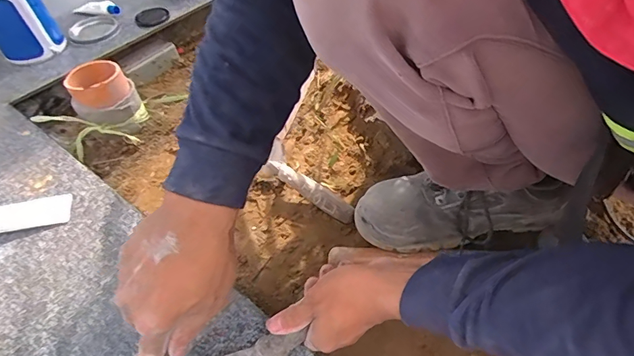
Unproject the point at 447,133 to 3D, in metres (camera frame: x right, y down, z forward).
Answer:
(0.095, -0.032, 0.290)

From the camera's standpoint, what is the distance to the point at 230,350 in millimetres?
406

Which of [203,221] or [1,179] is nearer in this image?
[203,221]

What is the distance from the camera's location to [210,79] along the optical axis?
31.0 centimetres

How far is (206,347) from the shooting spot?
414 mm

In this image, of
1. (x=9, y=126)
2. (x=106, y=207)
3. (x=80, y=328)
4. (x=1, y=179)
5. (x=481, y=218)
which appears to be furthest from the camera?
(x=9, y=126)

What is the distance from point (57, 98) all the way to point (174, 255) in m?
0.672

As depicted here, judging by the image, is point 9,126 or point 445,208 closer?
point 445,208

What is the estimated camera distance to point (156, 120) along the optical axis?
0.773 meters

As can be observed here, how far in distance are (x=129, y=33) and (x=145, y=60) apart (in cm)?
5.4

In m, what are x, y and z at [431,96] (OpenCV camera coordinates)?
(0.072, -0.050, 0.252)

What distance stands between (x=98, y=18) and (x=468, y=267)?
2.955ft

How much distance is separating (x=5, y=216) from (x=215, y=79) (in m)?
0.400

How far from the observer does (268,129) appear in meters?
0.334

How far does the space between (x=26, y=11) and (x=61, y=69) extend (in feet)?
0.339

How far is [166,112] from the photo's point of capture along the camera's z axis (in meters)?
0.803

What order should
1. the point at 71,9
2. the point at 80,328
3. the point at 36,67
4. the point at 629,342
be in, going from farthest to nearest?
the point at 71,9, the point at 36,67, the point at 80,328, the point at 629,342

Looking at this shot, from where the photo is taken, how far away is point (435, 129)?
28.5cm

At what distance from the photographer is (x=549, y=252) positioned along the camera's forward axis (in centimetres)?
25.8

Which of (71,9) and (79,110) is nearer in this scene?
(79,110)

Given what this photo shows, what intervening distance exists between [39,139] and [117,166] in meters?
0.113

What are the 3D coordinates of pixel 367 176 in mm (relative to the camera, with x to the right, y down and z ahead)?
(82, -2, 646)

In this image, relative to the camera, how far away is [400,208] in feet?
1.647
